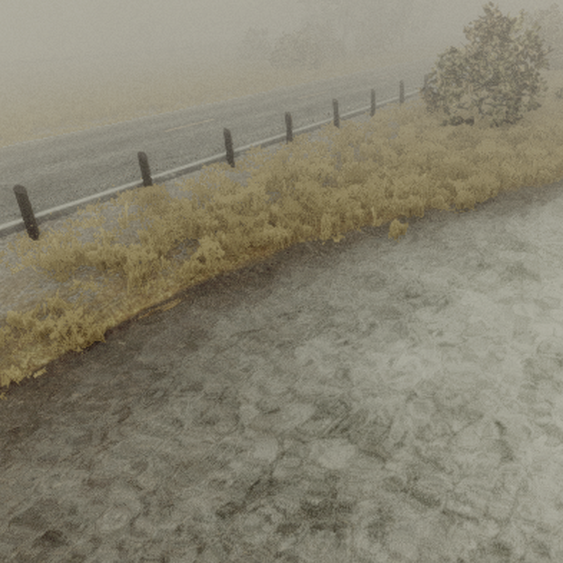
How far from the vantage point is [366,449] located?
485 cm

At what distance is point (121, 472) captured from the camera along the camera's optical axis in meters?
4.90

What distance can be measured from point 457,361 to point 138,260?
16.5 feet

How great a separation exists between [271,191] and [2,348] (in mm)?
5952

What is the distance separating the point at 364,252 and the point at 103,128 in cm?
1305

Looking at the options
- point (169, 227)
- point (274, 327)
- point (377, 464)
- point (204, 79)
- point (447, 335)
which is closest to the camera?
point (377, 464)

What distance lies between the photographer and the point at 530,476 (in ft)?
14.5

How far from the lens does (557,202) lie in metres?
9.44

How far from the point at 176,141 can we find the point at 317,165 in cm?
589

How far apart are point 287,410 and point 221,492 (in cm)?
108

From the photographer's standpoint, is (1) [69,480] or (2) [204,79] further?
(2) [204,79]

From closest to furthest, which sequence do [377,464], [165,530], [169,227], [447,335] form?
[165,530]
[377,464]
[447,335]
[169,227]

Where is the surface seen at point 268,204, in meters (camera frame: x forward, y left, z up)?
(9.21, 0.23, 1.61)

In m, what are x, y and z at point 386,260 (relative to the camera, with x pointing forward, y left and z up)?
(7.93, -1.86, 0.41)

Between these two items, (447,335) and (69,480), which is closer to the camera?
(69,480)

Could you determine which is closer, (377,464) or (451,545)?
(451,545)

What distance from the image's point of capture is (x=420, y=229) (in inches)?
345

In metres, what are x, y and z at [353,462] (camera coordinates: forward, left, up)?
(4.75, -0.73, -1.74)

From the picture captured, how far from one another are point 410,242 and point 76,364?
569 cm

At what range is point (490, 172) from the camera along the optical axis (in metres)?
10.1

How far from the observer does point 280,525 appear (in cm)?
431

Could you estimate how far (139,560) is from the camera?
4.18 m
